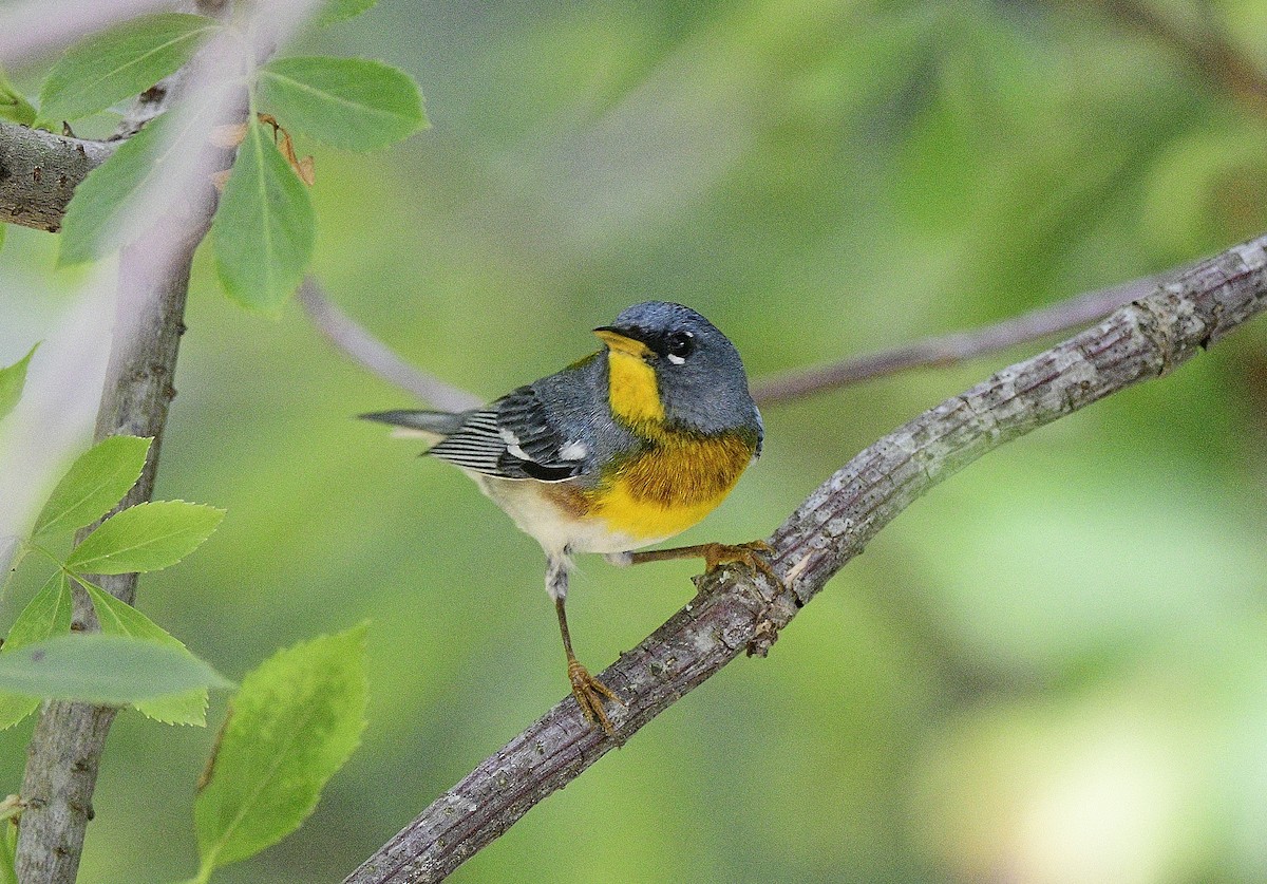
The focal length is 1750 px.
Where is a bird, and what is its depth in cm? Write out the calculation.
Pixel: (610, 452)
Opposite edges: (515, 521), (740, 361)
Span in the image = sqrt((740 - 515)^2 + (521 - 361)^2) = 276 px
Physical span: about 5.5 cm
Depth = focal length * physical span / span in the image = 1750 * 5.5 / 276 = 34.9 cm
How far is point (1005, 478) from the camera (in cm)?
43.5
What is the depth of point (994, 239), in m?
0.438
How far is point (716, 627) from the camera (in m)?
0.288
